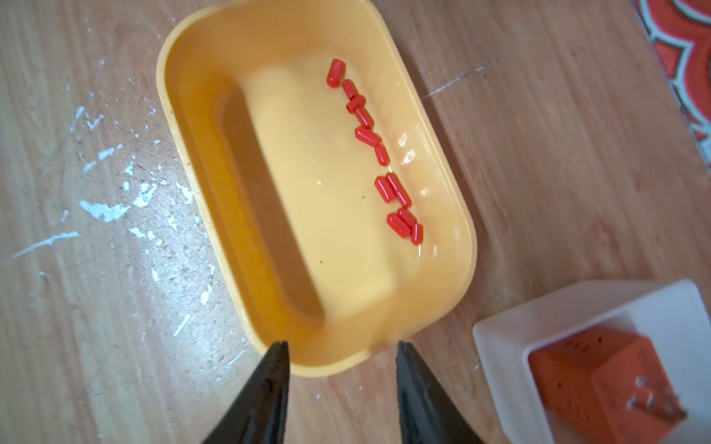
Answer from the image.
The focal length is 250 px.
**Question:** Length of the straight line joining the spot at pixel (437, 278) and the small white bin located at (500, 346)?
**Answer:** ~2.4 inches.

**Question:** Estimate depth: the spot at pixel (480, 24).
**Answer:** ~10.8 inches.

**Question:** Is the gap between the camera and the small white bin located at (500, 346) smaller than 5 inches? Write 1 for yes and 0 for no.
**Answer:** 0

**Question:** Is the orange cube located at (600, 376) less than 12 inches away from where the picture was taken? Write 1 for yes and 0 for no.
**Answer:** 1

